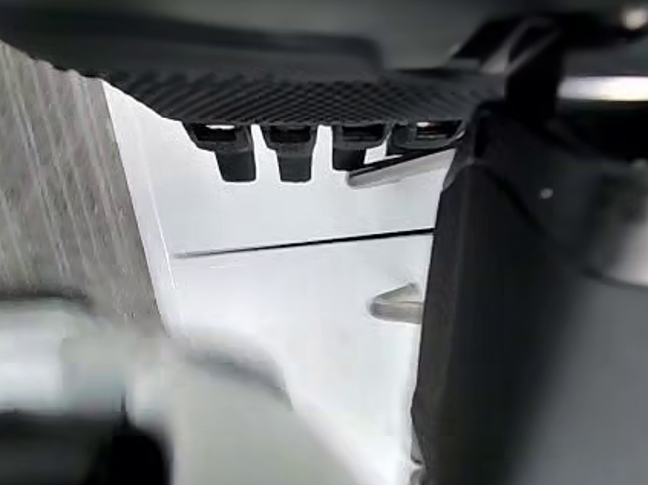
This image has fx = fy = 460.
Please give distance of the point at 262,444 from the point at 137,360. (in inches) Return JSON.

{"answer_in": 1.1}

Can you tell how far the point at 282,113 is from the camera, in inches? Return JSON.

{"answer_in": 3.2}

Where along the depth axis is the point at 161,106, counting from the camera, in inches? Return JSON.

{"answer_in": 3.1}

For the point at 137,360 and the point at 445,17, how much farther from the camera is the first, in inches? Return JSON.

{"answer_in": 1.2}

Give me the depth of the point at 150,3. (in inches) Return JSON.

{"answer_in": 1.9}

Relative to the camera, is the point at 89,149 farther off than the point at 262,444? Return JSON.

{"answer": true}

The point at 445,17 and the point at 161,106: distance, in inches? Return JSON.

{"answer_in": 2.0}

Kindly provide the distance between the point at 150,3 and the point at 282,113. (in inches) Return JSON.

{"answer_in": 1.4}

